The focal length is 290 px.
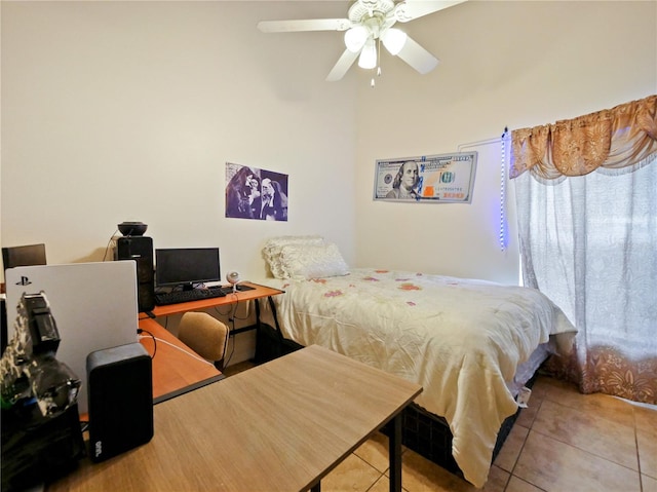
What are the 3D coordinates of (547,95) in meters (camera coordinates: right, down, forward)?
(1.77, -1.22, 2.38)

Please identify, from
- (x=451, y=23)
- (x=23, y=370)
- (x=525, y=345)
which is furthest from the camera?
(x=451, y=23)

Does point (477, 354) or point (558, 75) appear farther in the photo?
point (558, 75)

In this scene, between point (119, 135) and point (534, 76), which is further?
point (534, 76)

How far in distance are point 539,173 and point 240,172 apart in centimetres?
244

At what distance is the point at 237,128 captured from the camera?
2543 mm

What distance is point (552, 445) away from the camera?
5.43ft

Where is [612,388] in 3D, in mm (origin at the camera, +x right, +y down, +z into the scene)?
(2005, 1008, 2082)

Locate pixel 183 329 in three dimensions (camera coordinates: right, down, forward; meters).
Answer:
(-0.78, 0.45, 1.59)

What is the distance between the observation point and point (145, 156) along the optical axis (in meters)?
2.05

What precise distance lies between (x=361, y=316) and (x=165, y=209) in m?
1.61

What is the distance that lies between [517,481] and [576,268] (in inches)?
59.5

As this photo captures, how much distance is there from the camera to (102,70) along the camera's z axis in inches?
72.9

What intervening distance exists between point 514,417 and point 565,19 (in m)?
2.94

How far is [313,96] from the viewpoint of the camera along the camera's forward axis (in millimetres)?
3146

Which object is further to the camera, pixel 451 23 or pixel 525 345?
pixel 451 23

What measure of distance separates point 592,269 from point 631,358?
2.09 feet

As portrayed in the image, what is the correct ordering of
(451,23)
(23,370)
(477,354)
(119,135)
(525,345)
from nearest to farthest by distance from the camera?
1. (23,370)
2. (477,354)
3. (525,345)
4. (119,135)
5. (451,23)

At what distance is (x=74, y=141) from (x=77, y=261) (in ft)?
2.38

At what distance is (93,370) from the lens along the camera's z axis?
586 mm

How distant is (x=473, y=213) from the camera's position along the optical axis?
2.82 m

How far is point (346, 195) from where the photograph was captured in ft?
11.9

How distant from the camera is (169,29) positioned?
6.97 feet
